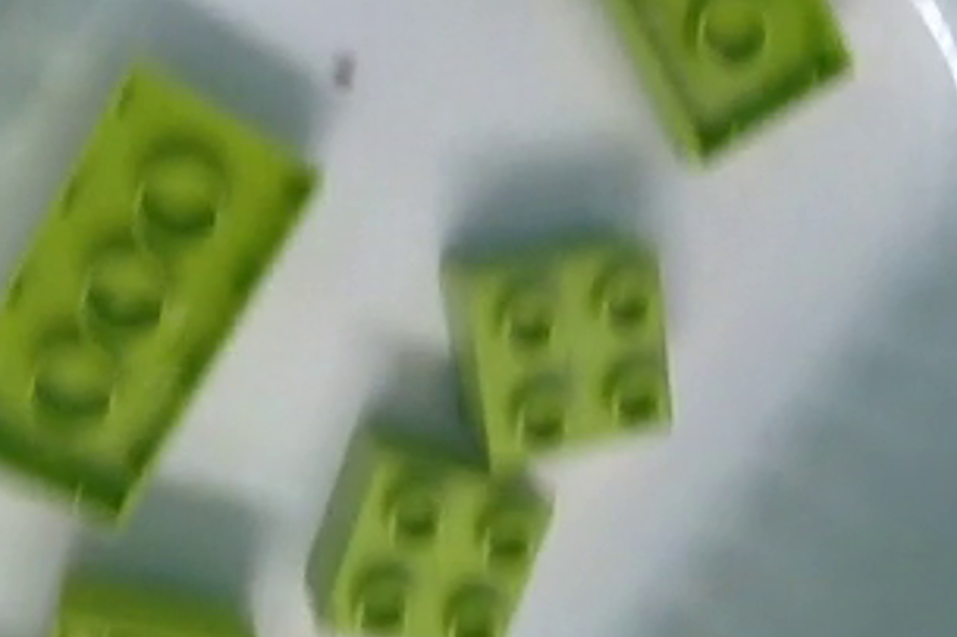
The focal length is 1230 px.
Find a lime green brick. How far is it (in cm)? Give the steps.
Location: (177, 211)
Opposite edges: (22, 476), (229, 117)
Apparent span = √((229 - 22)² + (476 - 117)²) = 414 px
Real span ≈ 6.2 cm
Depth = focal length × real span / apparent span = 1230 × 6.2 / 414 = 18.4 cm
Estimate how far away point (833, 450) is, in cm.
22.3
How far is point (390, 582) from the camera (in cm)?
19.5
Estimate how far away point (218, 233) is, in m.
0.180
